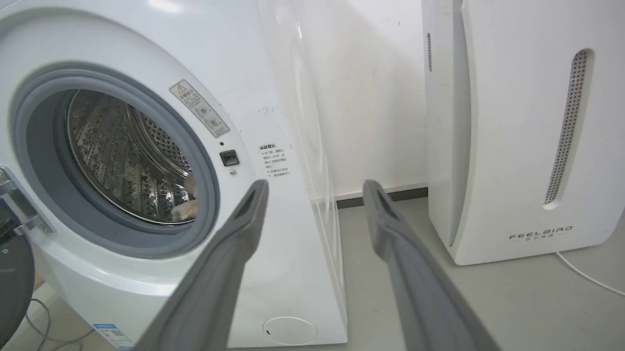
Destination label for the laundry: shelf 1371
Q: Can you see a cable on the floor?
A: Yes, I can see a cable on the floor.
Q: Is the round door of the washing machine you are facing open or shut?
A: Open
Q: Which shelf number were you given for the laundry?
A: The laundry should go to shelf 1371.
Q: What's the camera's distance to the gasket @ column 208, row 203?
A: 37.0 cm
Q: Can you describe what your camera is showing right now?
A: My two gripper fingers point toward a white front-loading machine on the left and a white appliance with a long perforated slot on the right, both on a grey floor by a white wall.
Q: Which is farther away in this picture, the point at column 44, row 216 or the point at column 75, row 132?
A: The point at column 75, row 132
